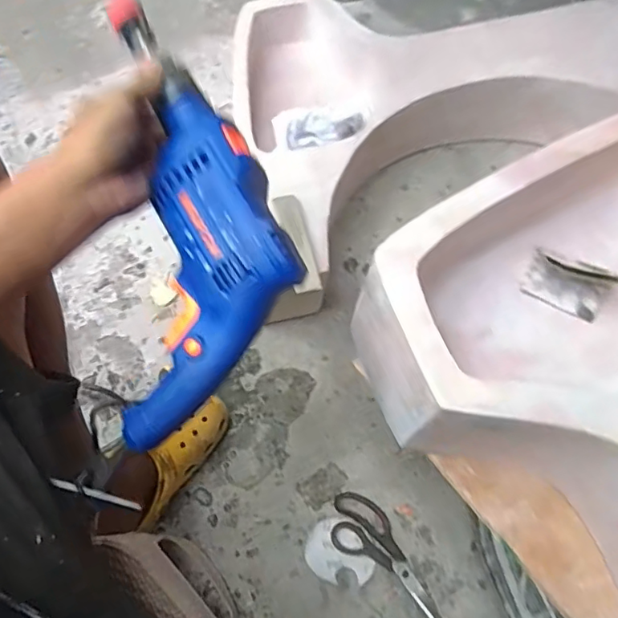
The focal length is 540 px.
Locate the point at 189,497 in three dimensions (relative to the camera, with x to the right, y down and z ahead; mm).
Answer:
(-168, 265, 725)

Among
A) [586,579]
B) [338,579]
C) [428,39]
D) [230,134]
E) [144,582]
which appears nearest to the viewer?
[230,134]

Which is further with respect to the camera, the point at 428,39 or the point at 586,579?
the point at 428,39

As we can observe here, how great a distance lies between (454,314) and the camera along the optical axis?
51.2 centimetres

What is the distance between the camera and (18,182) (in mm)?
349

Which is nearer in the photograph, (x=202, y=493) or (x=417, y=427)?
(x=417, y=427)

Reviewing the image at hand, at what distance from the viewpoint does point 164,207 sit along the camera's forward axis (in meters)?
0.412

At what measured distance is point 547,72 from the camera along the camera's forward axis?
0.984 metres

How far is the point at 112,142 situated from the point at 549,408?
361mm

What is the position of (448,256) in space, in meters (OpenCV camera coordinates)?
(0.131, -0.048, 0.533)

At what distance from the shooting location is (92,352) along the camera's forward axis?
0.814m

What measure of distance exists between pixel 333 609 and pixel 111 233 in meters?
0.676

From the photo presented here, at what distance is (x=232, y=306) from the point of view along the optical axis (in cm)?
39.8

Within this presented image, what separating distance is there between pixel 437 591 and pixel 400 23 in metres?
1.106

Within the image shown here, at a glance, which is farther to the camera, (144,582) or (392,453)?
(392,453)

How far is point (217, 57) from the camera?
1.135 meters

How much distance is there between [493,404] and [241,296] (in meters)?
0.200

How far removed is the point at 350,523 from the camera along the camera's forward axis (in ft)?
2.361

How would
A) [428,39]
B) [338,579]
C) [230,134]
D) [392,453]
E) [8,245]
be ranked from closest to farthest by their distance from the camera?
[8,245] < [230,134] < [338,579] < [392,453] < [428,39]

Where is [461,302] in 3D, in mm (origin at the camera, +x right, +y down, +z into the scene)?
(140, -4, 519)

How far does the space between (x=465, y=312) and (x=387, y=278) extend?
115 millimetres

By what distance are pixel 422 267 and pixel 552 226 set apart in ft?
0.461

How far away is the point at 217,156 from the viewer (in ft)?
1.343
